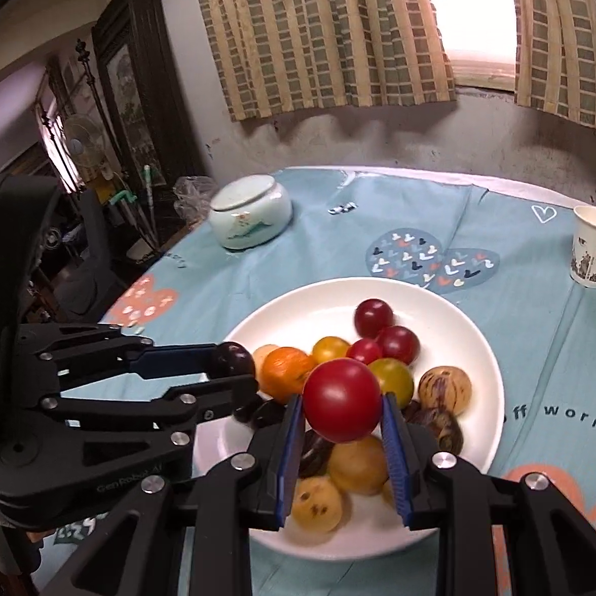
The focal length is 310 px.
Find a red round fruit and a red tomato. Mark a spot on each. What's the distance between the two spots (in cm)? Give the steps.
Red round fruit: pixel (341, 391), depth ≈ 11.1 cm
Red tomato: pixel (364, 350), depth ≈ 22.9 cm
Gap across the image ≈ 1.6 cm
Depth gap = 22.9 − 11.1 = 11.8 cm
Straight-line distance = √(gap across the image² + depth gap²) = √(1.6² + 11.8²) = 11.9 cm
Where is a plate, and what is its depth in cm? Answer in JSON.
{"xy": [302, 315], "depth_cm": 31.5}
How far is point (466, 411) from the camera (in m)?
0.217
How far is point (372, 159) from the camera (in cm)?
101.6
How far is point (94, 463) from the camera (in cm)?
6.6
